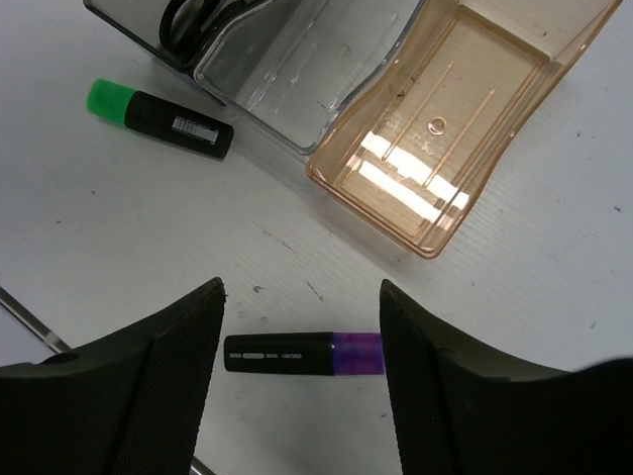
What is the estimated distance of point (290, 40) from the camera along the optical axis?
27.3 cm

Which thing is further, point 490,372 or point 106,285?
point 106,285

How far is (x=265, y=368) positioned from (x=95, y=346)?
18.2 cm

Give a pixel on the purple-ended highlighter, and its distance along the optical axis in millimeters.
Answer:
(303,355), 249 millimeters

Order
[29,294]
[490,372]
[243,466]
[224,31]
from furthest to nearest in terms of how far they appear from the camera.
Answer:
1. [29,294]
2. [243,466]
3. [224,31]
4. [490,372]

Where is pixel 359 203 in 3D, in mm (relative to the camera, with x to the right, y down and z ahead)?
(29, -22, 261)

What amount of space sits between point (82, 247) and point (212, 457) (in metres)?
0.177

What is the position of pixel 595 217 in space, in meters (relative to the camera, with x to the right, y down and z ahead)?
(0.173, -0.012, 0.243)

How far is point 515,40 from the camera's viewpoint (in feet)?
0.831

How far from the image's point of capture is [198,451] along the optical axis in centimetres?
27.2

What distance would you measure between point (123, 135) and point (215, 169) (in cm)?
7.5

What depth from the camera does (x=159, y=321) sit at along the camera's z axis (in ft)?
0.330

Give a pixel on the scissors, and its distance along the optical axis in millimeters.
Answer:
(201, 13), 265 millimeters

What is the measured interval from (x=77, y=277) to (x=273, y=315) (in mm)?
150

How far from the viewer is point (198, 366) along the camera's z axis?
0.386ft

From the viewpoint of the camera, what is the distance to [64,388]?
0.184 ft

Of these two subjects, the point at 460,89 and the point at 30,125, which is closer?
the point at 460,89

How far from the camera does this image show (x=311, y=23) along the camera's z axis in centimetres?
27.2

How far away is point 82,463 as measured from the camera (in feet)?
0.214
